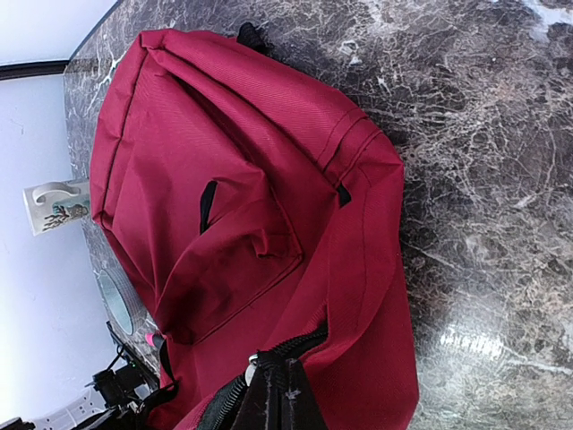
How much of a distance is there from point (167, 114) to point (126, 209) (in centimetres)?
14.7

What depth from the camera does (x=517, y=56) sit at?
0.10m

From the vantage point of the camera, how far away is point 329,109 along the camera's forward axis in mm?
154

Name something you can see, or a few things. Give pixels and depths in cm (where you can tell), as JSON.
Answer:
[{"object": "mug", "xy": [55, 206], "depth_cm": 45.9}, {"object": "silver slider", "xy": [252, 365]}]

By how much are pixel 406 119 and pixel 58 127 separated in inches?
30.92

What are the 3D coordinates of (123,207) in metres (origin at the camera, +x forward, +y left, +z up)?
(0.327, 0.181, 0.010)

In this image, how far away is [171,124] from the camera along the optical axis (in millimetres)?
232

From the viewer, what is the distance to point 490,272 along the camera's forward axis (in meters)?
0.14

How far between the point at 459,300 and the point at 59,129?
840 mm

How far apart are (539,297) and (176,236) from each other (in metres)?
0.29

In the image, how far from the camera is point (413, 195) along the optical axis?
163mm

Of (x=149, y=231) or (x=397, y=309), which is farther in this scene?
(x=149, y=231)

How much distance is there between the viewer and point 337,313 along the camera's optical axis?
0.377ft

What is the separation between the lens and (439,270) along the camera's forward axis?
6.39 inches

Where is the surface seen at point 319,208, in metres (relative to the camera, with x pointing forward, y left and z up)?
(0.181, -0.024, 0.004)

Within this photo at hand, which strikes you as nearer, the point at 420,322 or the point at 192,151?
the point at 420,322

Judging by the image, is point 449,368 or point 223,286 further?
point 223,286

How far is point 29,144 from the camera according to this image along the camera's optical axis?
1.840 feet
